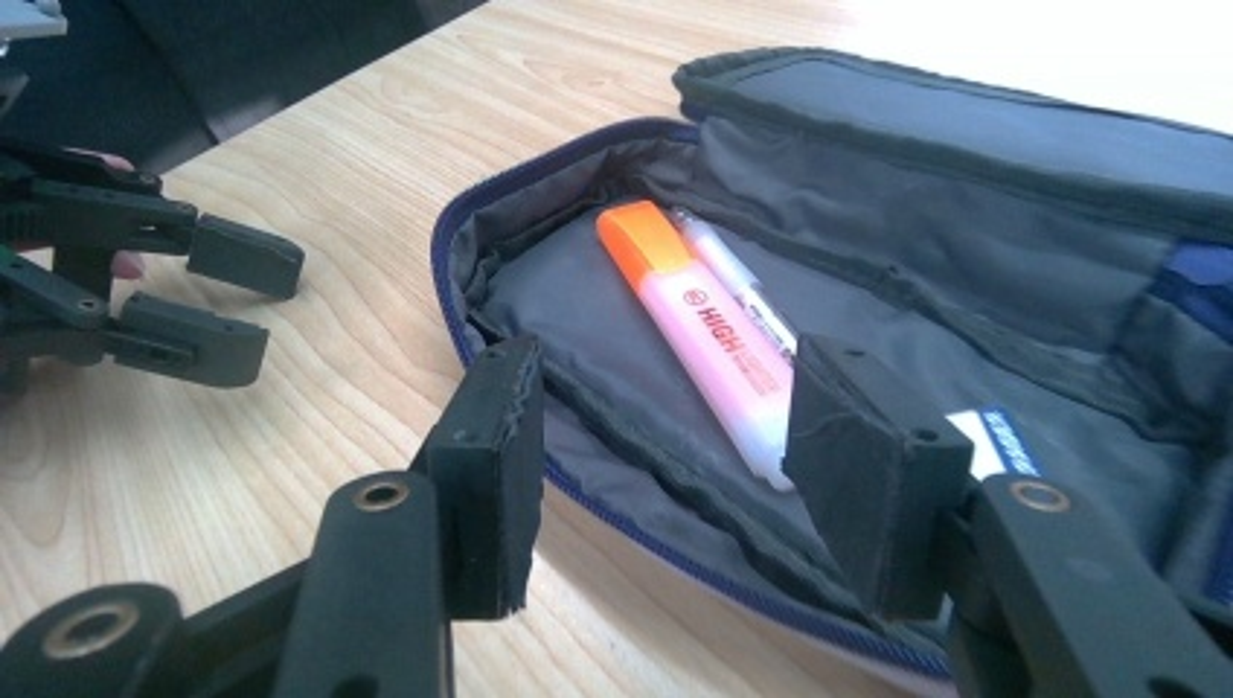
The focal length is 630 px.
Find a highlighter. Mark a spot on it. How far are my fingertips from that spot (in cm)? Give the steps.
Where the fingertips would meet: pixel (664, 397), depth ≈ 11.2 cm
Highlighter: pixel (711, 356), depth ≈ 18.1 cm
Ahead = object depth − fingertip depth = 18.1 − 11.2 = 6.9 cm
Right of the fingertips ≈ 1.9 cm
Down from the fingertips ≈ -0.7 cm
Straight-line distance = √(ahead² + right² + down²) = √(6.9² + 1.9² + (-0.7)²) = 7.2 cm
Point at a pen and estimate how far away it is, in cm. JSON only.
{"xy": [742, 292], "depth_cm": 20.1}
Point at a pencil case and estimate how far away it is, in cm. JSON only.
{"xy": [929, 187], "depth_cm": 19.4}
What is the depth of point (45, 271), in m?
0.19
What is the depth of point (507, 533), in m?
0.07
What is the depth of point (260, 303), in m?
0.27
